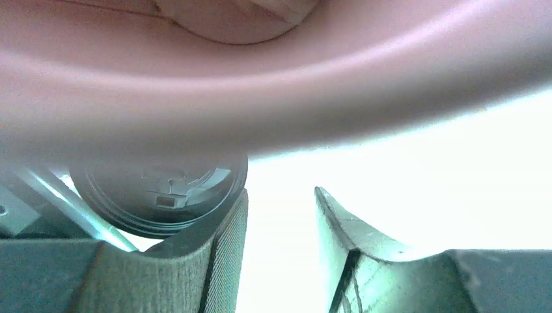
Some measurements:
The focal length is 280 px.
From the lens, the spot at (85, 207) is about 7 inches away.
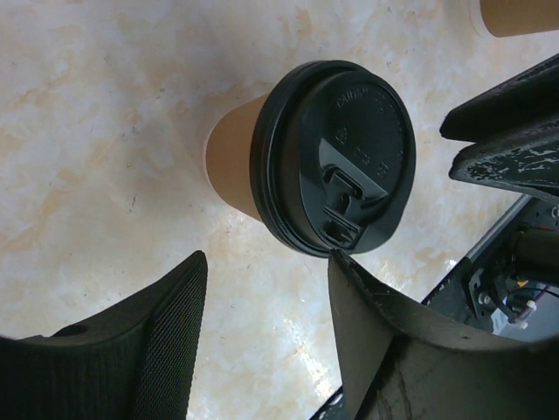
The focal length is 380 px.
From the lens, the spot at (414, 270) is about 14 inches away.
